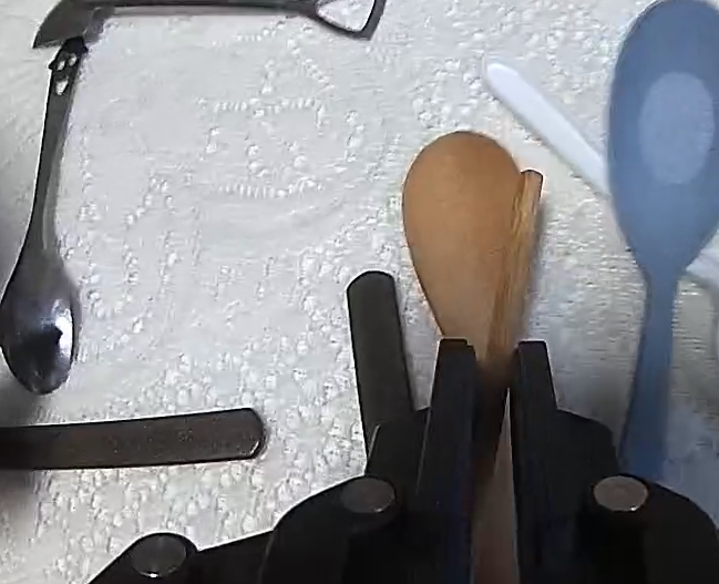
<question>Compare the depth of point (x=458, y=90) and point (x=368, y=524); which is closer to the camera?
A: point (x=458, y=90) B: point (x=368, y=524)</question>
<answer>B</answer>
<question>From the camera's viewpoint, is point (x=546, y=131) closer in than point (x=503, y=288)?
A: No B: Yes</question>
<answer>A</answer>
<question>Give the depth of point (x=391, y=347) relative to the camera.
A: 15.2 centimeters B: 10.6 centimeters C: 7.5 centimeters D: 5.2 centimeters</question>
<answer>A</answer>
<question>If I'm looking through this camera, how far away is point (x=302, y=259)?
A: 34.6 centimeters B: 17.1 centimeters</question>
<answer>B</answer>
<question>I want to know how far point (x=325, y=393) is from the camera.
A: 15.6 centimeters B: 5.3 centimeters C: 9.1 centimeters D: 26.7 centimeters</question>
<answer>A</answer>
